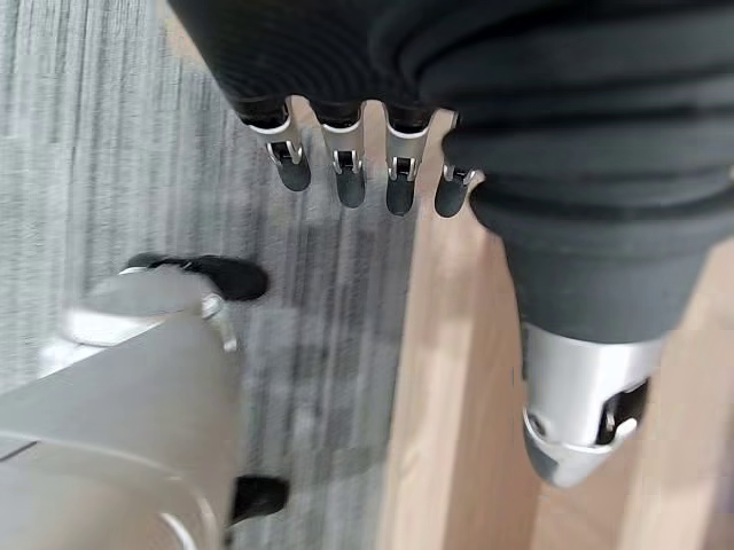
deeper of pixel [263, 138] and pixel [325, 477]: pixel [325, 477]
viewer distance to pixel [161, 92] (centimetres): 48.8
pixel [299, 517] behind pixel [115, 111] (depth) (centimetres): 16.1
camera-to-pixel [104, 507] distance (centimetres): 11.5
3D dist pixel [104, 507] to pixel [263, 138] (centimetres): 13.8
